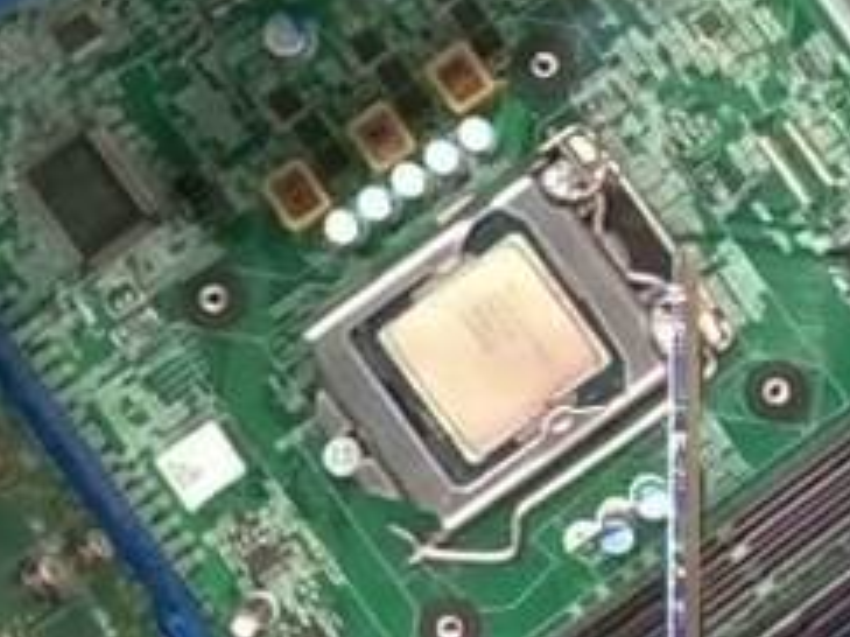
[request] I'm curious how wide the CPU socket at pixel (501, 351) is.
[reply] 4.7 centimetres
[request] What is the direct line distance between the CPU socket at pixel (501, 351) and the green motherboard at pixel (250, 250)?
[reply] 5.1 centimetres
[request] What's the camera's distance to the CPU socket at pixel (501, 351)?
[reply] 25.4 centimetres
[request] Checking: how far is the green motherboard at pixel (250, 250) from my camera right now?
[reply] 25.8 centimetres
